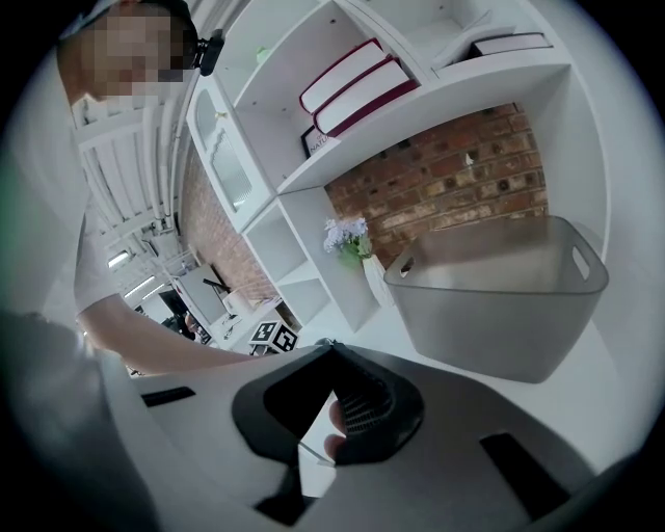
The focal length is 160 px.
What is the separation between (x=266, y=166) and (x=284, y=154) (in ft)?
0.331

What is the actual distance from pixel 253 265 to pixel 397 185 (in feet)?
4.260

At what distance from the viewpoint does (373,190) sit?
540mm

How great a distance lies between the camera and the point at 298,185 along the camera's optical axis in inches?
15.65

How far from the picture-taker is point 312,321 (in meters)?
0.706

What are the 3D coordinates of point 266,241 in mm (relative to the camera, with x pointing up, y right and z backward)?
(110, -279, -628)

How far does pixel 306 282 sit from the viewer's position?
0.746 meters

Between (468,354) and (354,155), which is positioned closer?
(468,354)

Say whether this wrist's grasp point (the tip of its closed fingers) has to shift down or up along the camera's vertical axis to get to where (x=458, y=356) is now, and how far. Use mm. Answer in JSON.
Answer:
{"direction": "down", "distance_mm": 122}

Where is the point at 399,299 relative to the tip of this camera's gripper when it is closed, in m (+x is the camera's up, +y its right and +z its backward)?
(-0.006, 0.129, -0.166)

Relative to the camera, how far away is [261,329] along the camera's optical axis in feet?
1.056

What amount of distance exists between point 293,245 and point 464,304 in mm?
683

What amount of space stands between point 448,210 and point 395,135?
30.1cm

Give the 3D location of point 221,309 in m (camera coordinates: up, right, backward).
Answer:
(-0.617, -1.649, -2.017)

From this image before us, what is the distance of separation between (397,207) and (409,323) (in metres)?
0.416

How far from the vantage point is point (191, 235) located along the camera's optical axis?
2.107 meters

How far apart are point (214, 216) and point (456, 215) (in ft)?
6.036

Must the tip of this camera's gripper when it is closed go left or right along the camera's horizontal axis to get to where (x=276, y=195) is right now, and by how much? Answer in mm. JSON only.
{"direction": "left", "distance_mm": 142}

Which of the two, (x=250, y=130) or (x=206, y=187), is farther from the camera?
(x=206, y=187)

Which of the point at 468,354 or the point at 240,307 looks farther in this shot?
the point at 240,307

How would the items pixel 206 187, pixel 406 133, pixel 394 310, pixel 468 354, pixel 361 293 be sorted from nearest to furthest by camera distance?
pixel 468 354 → pixel 406 133 → pixel 394 310 → pixel 361 293 → pixel 206 187

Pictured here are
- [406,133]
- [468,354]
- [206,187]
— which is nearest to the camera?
[468,354]

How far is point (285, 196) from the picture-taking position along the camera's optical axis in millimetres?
404

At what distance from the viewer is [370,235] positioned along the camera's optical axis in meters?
0.643

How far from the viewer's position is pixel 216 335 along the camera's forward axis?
3.921 feet

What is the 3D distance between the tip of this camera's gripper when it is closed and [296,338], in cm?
26.6

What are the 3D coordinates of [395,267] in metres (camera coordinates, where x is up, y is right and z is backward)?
(0.000, 0.138, -0.334)
